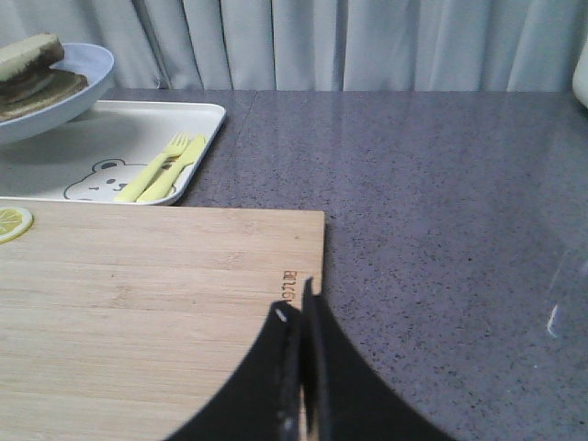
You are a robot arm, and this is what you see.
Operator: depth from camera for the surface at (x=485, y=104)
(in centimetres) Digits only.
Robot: 66.1
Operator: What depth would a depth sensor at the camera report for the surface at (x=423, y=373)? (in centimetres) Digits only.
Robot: 28.7
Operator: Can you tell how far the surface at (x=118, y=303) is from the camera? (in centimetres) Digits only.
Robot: 32.1
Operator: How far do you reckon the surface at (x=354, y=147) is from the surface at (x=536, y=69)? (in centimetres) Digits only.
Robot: 33.6
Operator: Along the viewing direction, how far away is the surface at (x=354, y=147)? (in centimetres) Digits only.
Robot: 55.5
